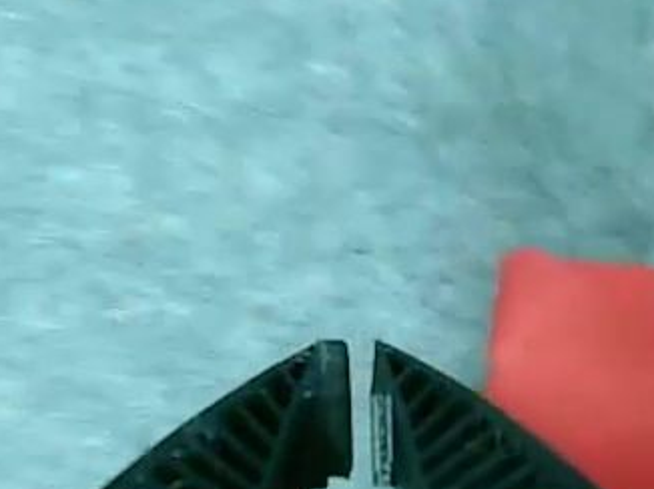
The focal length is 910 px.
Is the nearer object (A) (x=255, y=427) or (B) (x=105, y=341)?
(A) (x=255, y=427)

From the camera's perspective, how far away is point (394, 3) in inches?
6.73

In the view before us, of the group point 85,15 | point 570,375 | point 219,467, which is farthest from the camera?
point 85,15

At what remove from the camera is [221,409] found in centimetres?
11.3

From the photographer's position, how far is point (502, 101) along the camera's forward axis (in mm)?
174

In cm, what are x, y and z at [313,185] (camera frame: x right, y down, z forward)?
(-0.3, -1.1, 17.5)

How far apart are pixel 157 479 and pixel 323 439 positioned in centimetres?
2.6

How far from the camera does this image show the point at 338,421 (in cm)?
12.0

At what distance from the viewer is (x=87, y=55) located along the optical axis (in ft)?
0.562

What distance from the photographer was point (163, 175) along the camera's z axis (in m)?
0.175

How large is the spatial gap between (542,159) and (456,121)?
19mm

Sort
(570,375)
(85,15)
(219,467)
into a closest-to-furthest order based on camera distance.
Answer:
(219,467), (570,375), (85,15)

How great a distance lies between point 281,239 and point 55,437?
0.058m

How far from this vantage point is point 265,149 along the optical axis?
0.174 metres

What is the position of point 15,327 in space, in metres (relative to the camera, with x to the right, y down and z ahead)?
(-0.059, 0.016, 0.179)

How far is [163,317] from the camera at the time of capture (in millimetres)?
179

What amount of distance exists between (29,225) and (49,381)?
0.030 meters

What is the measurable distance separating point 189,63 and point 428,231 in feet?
0.183

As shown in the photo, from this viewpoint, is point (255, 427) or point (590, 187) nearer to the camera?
point (255, 427)

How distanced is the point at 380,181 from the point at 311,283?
2.4cm

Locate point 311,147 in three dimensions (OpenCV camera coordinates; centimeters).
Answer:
(-0.3, -1.9, 17.4)

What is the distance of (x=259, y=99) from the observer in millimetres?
173

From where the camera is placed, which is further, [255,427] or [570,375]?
[570,375]
